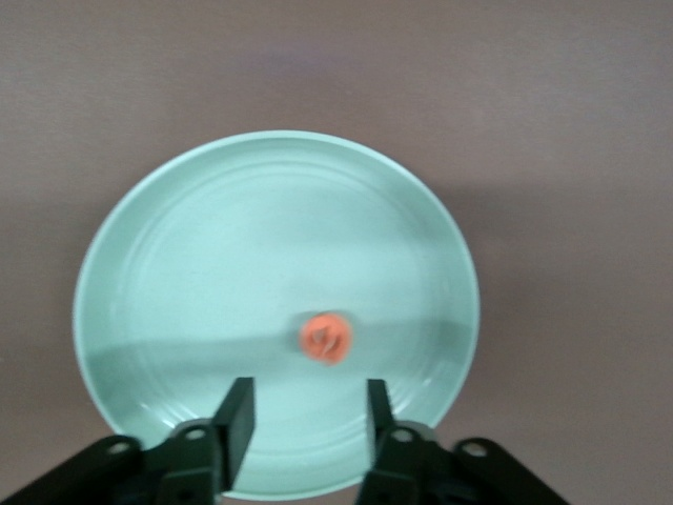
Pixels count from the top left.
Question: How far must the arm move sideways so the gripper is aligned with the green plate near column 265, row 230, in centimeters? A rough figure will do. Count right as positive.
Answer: -3

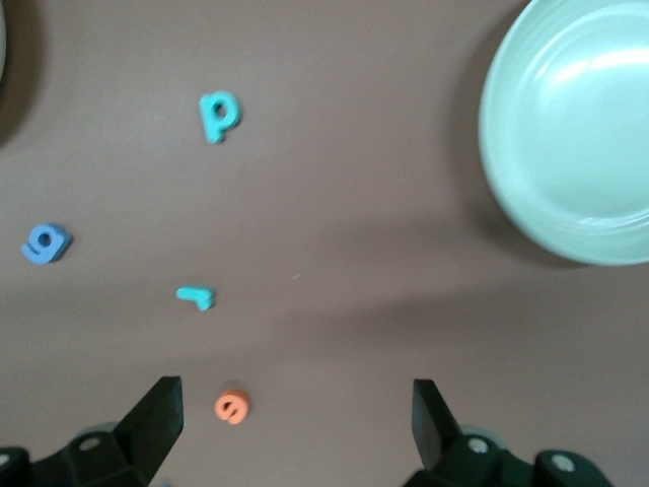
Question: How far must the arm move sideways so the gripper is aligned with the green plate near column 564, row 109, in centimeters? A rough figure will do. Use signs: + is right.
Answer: 18

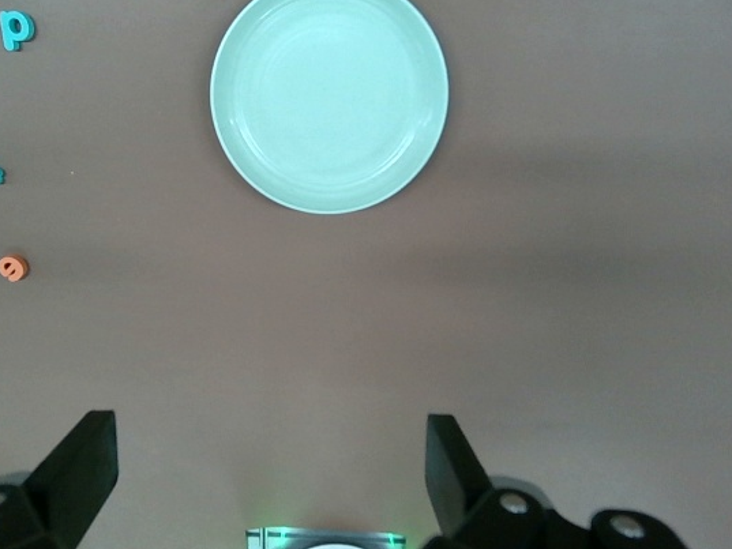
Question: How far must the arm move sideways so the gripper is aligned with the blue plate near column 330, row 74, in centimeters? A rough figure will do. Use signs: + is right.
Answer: 3

